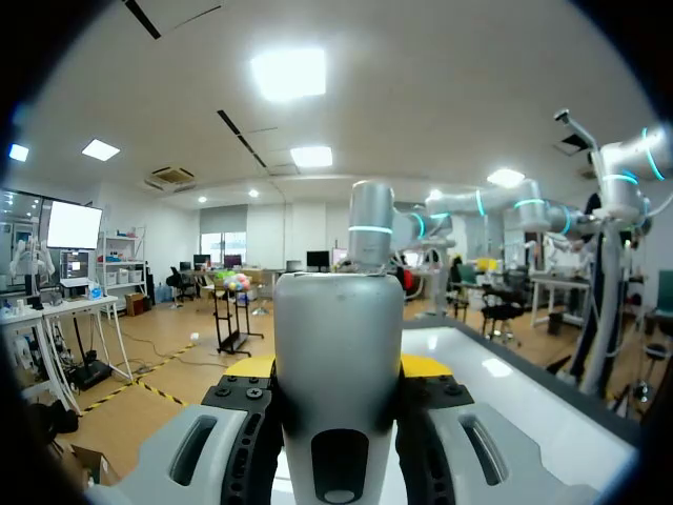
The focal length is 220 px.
Point (x=237, y=132) sits 7 feet from the camera.
Comparing how far point (x=504, y=259) and point (x=477, y=366) are from the camera, the farther is point (x=504, y=259).
Point (x=302, y=201) lies at a distance from point (x=504, y=259) of about 17 feet.
In the comparison between point (x=325, y=75) and point (x=302, y=201), the closer to the camera is point (x=325, y=75).
Measured in 3D, the distance from point (x=237, y=132) to point (x=297, y=245) is 11 feet.
